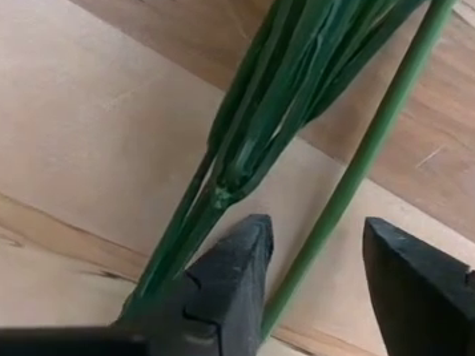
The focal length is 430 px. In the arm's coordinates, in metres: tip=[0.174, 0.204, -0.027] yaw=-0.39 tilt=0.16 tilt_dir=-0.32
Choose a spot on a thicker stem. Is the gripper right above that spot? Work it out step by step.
Thicker stem: pixel (427, 33)
Spot straight below the gripper: (321, 229)
Error right in the image: about 0.022 m
Error up in the image: about 0.048 m
Image right, in the arm's axes = (cos(yaw), sin(yaw)) = (cos(-0.39), sin(-0.39)) = (0.925, -0.380)
Image up, in the arm's axes = (-sin(yaw), cos(yaw)) = (0.380, 0.925)
Move = error right * image right + error up * image up = 0.022 * (0.925, -0.380) + 0.048 * (0.380, 0.925) = (0.039, 0.036) m
Target = tip + move = (0.174, 0.204) + (0.039, 0.036) = (0.213, 0.240) m
Distance to move = sqrt(0.039^2 + 0.036^2) = 0.053 m
Lined up (within 0.02 m)? 0.053 >= 0.02, so no
